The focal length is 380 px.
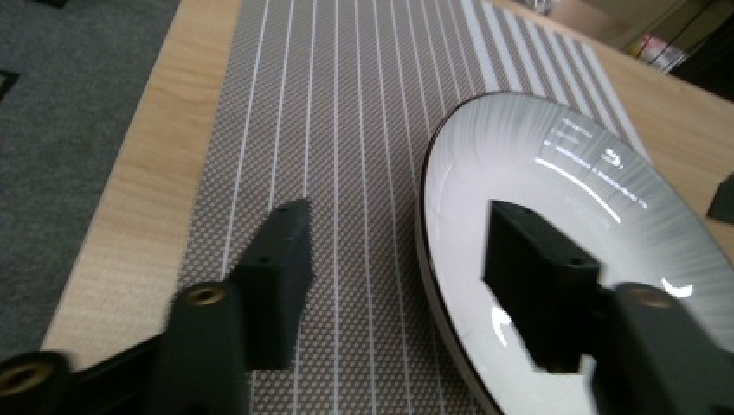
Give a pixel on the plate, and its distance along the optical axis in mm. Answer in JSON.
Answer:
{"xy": [572, 199], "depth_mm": 209}

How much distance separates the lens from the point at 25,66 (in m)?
0.768

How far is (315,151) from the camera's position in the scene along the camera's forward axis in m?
0.159

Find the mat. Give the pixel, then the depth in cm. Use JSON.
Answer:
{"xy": [329, 130], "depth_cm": 16.8}

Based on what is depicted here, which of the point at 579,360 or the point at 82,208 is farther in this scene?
the point at 82,208

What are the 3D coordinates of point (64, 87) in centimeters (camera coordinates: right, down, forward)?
(-63.1, -25.1, 78.0)

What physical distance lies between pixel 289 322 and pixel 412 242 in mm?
89

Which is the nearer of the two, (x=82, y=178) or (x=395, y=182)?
(x=395, y=182)

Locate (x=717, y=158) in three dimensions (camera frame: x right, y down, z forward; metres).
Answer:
(0.327, -0.045, 0.345)

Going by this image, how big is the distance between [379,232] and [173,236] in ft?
0.246

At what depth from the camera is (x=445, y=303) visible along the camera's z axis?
0.099 meters

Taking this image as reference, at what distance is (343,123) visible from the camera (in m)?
0.174

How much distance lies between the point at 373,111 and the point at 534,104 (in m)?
0.083

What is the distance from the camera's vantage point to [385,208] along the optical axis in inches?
6.26

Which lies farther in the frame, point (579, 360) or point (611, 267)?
point (611, 267)

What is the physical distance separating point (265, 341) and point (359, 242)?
0.256 feet

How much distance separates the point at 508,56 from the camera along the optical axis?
274 millimetres

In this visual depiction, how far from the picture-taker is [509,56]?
0.275m

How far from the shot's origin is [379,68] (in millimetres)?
205
